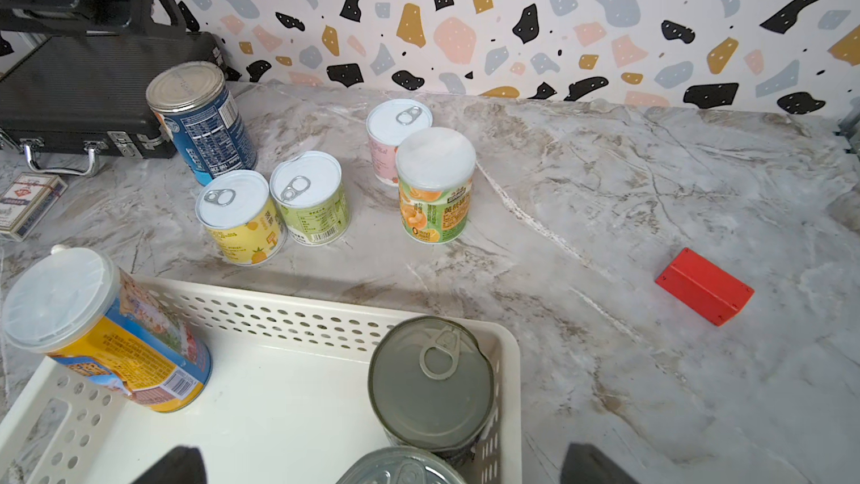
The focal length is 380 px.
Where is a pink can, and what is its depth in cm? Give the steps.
Location: (399, 117)
Opposite edges: (373, 166), (412, 100)
Span in the image = √((412 - 373)² + (166 - 100)²) = 77 px
Physical span ≈ 8.5 cm
Distance = focal length × physical span / span in the image = 380 × 8.5 / 77 = 41.9 cm
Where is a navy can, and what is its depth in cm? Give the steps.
Location: (191, 101)
Opposite edges: (168, 137), (236, 107)
Span in the image = √((236 - 168)² + (137 - 107)²) = 74 px
Physical span ≈ 8.1 cm
Distance = focal length × physical span / span in the image = 380 × 8.1 / 74 = 41.6 cm
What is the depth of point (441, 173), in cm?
34.7
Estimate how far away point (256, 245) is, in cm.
39.6
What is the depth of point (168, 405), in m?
0.320
